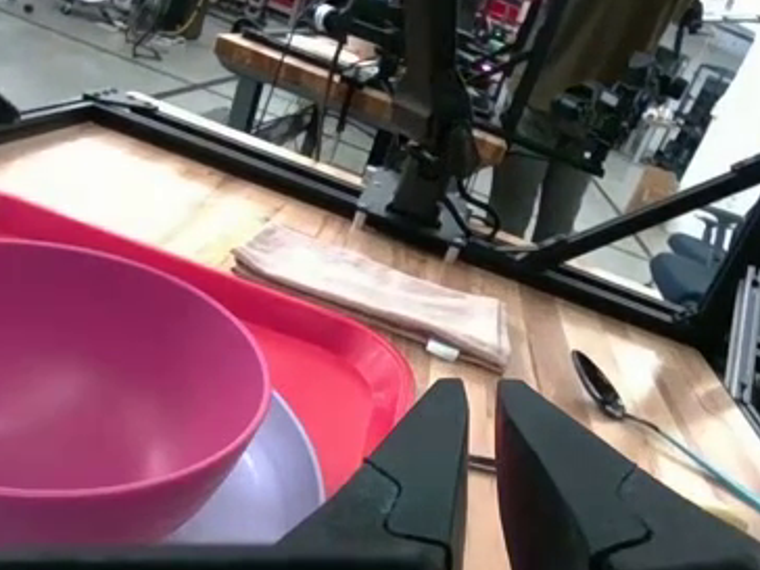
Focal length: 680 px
From the tips of the fingers, how far forward along the approach axis is the bowl at pixel (3, 397), in m? 0.155 m
Which way is the bowl at pixel (3, 397) from the fingertips, left or right, and how far, in m? left by 0.189 m
